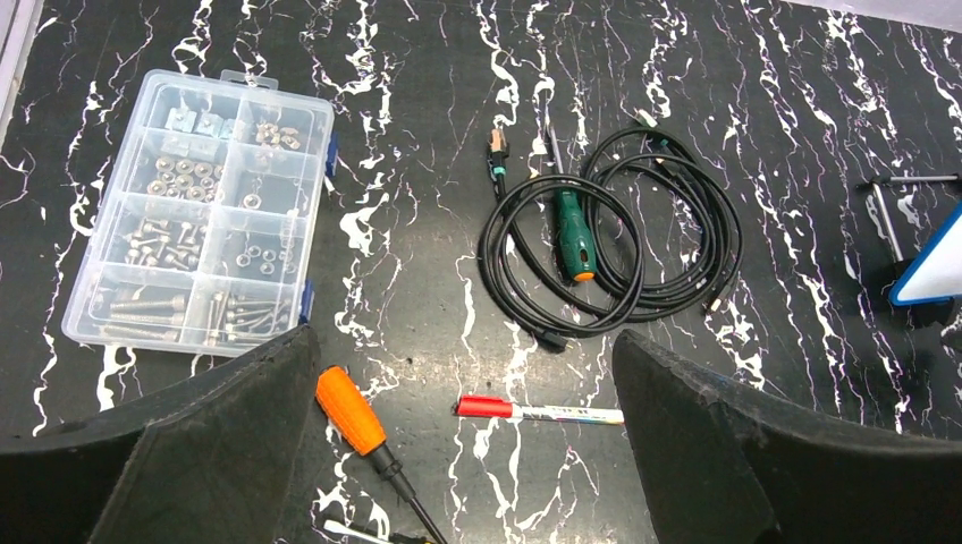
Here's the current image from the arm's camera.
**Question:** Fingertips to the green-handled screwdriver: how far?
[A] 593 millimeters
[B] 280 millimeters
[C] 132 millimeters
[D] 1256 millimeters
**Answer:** B

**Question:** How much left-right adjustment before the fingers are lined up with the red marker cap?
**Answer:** Right 5 millimeters.

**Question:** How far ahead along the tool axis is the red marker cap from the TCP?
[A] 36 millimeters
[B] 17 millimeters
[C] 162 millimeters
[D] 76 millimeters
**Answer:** D

